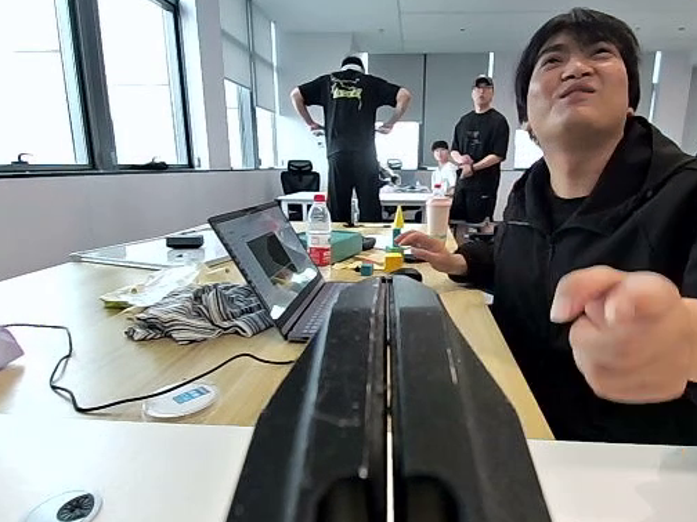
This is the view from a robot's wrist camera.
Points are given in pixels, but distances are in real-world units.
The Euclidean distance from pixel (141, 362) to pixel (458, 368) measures 27.5in.
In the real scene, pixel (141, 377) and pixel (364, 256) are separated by 34.3in, point to point.
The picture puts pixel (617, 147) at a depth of 25.1in.
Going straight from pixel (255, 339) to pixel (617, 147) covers 26.5in.
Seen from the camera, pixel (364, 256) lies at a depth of 55.1in.
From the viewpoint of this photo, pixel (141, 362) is 26.1in away.
